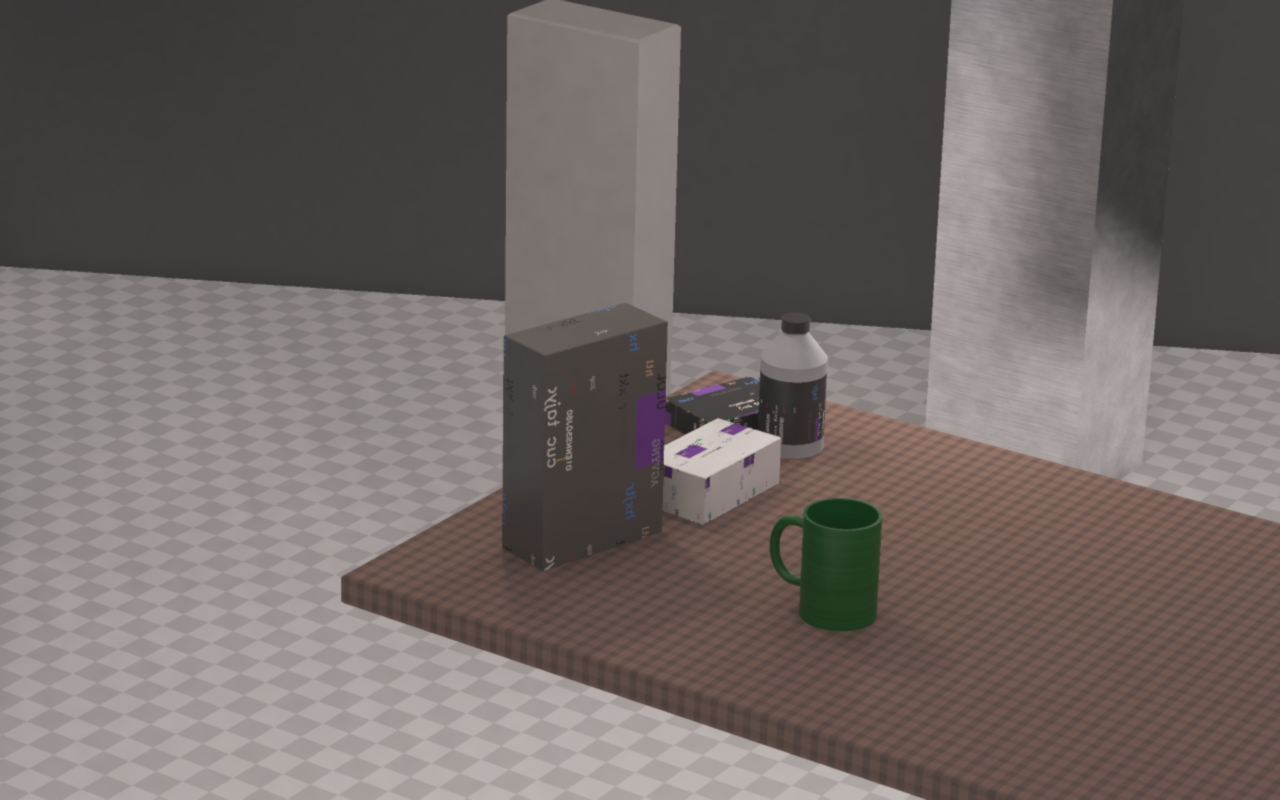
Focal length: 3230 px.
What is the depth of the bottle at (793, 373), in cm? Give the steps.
Actual span ≈ 15.2 cm
Edge pixels: (789, 457), (796, 313)
Span in the image = √((796 - 789)² + (457 - 313)²) = 144 px
Distance = focal length · actual span / span in the image = 3230 · 15.2 / 144 = 340.9 cm
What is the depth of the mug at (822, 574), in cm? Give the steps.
Actual span ≈ 12.4 cm
Edge pixels: (820, 628), (827, 498)
Span in the image = √((827 - 820)² + (628 - 498)²) = 130 px
Distance = focal length · actual span / span in the image = 3230 · 12.4 / 130 = 308.1 cm
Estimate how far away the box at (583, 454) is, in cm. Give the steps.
Actual span ≈ 23.8 cm
Edge pixels: (583, 557), (585, 313)
Span in the image = √((585 - 583)² + (557 - 313)²) = 244 px
Distance = focal length · actual span / span in the image = 3230 · 23.8 / 244 = 315.1 cm
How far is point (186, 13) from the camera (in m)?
6.122
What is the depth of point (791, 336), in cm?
334.5
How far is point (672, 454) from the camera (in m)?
3.247
